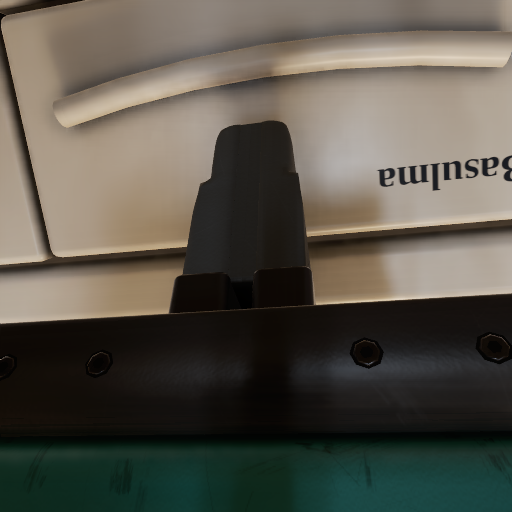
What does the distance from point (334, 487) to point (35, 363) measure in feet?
0.17

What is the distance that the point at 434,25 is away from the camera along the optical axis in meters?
0.13

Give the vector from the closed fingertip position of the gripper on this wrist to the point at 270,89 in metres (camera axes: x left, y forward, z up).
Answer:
(-0.003, 0.016, 0.032)

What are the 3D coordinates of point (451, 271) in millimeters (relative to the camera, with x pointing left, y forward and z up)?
(-72, 152, -6)

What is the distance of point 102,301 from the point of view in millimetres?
175

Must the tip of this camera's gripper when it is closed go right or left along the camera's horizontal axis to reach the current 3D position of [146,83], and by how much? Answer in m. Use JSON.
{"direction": "left", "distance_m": 0.039}

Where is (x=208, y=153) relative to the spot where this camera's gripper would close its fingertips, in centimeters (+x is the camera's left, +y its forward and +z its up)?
(2.0, 2.4, 1.2)

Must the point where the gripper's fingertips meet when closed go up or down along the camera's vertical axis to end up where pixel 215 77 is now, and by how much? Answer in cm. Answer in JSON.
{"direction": "up", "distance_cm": 3.4}

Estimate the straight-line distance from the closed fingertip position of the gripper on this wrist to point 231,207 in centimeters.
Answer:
3.8

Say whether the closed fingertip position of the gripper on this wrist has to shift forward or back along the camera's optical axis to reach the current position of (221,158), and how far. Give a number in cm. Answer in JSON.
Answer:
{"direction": "back", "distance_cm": 2.3}

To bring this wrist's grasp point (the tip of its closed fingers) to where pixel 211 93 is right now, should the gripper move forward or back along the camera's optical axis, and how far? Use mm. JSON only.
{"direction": "forward", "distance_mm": 19}

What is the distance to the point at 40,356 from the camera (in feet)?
0.23

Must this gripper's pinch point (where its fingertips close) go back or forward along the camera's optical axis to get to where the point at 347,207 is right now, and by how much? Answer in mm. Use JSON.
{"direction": "forward", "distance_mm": 21}

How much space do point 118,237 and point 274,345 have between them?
11.7 centimetres

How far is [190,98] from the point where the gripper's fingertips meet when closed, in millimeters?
45

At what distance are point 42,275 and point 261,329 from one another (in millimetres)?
143

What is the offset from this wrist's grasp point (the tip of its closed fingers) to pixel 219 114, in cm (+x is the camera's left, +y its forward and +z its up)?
(1.5, 2.0, 2.5)

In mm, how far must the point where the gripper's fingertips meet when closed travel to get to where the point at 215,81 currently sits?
38

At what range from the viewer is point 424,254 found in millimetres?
152

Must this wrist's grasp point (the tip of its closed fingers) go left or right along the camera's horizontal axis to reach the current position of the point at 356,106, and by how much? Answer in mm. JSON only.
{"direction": "right", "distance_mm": 32}
